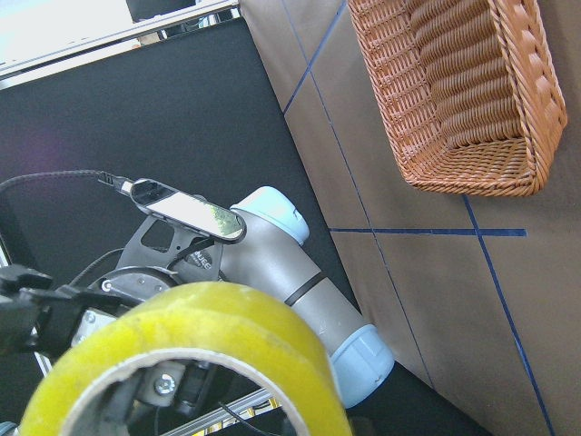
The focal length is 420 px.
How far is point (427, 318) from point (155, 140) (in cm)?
94.8

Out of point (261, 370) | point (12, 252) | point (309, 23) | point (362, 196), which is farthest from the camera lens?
point (12, 252)

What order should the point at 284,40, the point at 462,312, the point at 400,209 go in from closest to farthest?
1. the point at 462,312
2. the point at 400,209
3. the point at 284,40

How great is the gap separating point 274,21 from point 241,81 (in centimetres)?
31.6

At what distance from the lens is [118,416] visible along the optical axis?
164 mm

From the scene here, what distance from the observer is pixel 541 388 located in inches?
22.35

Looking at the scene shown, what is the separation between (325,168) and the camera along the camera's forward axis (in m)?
1.133

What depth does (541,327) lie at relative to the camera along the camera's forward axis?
0.518m

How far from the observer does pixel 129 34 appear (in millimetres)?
1257

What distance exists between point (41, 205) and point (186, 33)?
2.259 ft

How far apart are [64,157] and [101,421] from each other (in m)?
1.296

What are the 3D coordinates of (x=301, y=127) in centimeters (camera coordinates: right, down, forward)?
(2.9, -25.5, 120.3)

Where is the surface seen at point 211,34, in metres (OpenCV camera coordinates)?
(-0.256, -0.576, 1.332)

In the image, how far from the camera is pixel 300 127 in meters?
1.213

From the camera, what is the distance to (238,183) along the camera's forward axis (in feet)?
4.428

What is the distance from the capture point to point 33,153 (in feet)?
4.129

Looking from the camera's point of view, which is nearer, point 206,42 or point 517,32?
point 517,32

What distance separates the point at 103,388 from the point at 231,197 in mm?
1211

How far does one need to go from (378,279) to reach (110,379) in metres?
0.973

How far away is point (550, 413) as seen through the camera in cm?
57.0

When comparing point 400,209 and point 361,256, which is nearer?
point 400,209

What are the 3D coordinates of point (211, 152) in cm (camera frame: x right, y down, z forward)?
(-25.7, -20.5, 133.8)

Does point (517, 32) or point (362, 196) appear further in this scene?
point (362, 196)
